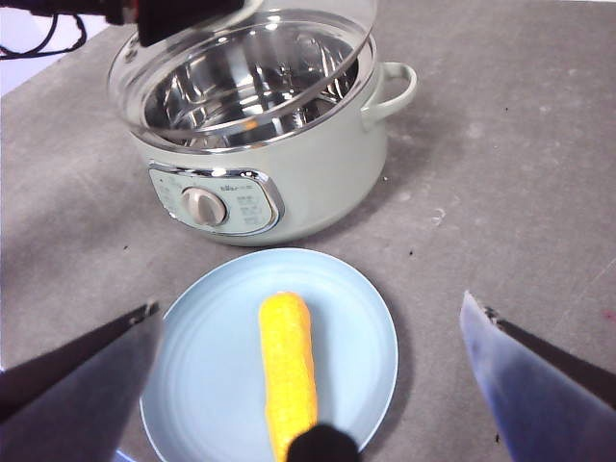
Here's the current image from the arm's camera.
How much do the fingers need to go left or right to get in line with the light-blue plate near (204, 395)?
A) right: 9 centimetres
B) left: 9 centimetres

B)

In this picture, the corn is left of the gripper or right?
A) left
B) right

A)

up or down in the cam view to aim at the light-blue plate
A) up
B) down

B)

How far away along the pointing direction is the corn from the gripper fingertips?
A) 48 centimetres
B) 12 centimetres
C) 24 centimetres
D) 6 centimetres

B)

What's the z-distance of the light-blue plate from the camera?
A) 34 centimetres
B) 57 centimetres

A)

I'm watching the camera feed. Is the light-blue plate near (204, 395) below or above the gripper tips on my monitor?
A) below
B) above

A)

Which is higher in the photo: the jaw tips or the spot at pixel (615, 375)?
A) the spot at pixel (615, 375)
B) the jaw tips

B)

